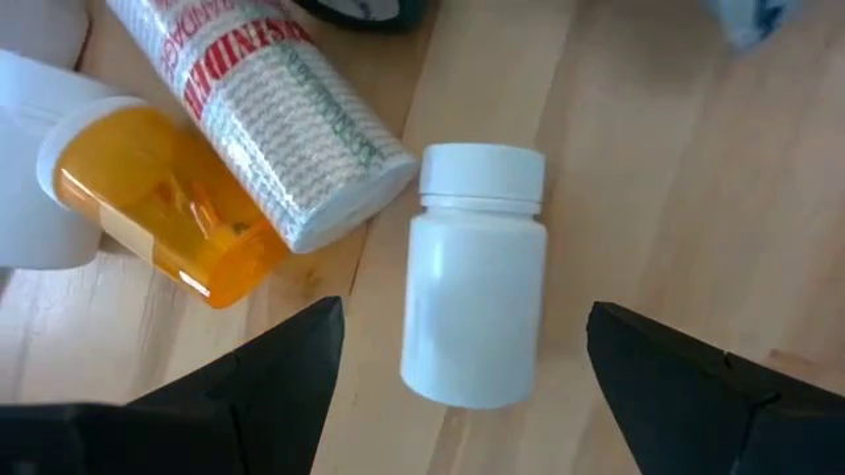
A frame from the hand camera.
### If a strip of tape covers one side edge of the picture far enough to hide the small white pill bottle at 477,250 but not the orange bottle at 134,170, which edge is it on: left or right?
Right

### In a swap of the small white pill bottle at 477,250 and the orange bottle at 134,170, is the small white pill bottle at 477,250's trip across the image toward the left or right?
Left

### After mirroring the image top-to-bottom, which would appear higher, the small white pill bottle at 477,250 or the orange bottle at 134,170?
The small white pill bottle

